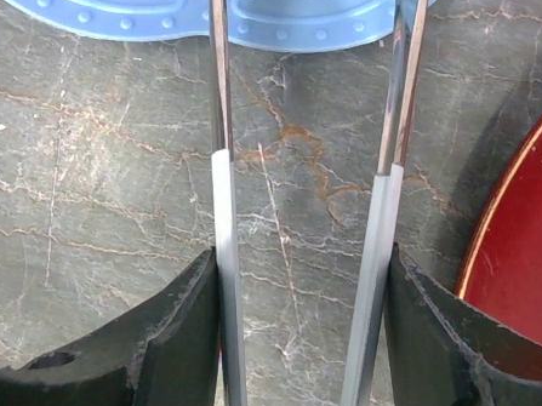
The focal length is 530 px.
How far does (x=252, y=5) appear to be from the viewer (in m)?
0.171

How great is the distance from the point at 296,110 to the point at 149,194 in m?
0.061

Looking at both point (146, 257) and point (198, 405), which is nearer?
point (198, 405)

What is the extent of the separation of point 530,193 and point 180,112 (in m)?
0.132

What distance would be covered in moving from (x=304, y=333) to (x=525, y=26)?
0.141 metres

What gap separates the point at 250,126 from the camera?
0.191 meters

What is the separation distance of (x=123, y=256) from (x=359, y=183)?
0.298ft

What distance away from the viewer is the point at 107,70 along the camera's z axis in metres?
0.189

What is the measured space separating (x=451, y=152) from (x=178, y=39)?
10.7 cm

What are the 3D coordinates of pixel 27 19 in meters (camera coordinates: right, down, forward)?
(-0.084, -0.064, 0.188)

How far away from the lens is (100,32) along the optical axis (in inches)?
6.50

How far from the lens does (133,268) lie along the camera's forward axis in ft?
0.648

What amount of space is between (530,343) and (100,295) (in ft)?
0.517

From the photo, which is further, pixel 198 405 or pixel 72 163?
pixel 72 163

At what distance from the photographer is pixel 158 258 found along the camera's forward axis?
7.75 inches

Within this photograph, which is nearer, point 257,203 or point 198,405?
point 198,405

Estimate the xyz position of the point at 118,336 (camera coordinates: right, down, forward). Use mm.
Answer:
(-25, 22, 89)

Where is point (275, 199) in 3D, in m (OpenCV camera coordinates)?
(0.002, -0.001, 0.194)

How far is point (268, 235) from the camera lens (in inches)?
7.69

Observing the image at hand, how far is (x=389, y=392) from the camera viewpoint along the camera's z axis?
202mm

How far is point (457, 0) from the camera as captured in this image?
7.25 inches
